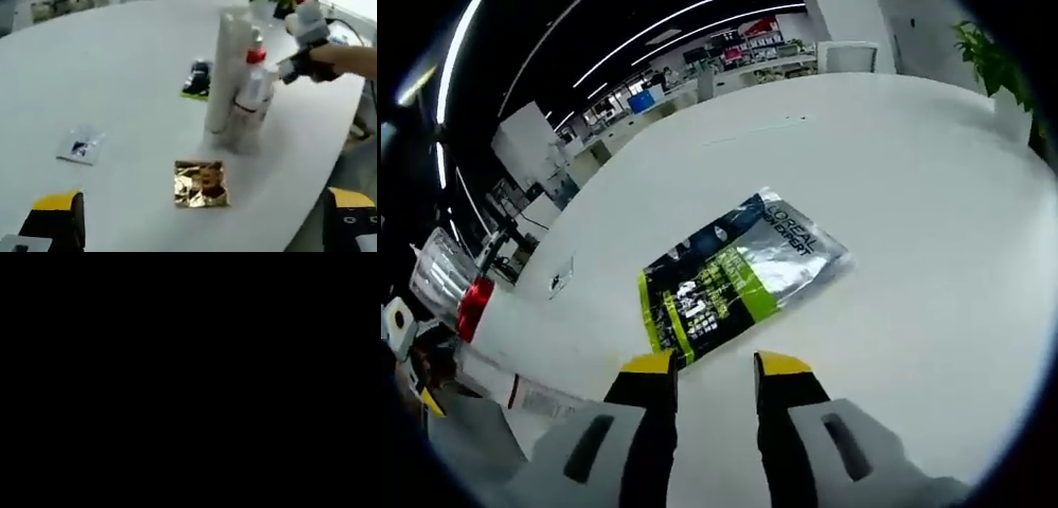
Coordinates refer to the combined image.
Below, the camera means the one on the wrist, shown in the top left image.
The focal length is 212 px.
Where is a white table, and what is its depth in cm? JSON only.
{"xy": [107, 68], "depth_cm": 44.0}
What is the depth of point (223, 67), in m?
0.212
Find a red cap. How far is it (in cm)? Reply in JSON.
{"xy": [255, 56], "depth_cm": 24.5}
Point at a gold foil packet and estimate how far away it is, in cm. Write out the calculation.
Location: (201, 183)
Opposite edges: (174, 184), (225, 184)
Apparent size = 225 − 174 = 51 px
Physical size ≈ 6.1 cm
Depth = focal length × physical size ÷ apparent size = 212 × 6.1 ÷ 51 = 25.4 cm
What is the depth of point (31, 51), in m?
0.500
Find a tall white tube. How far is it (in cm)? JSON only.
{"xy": [226, 73], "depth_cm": 21.7}
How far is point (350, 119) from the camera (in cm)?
37.2
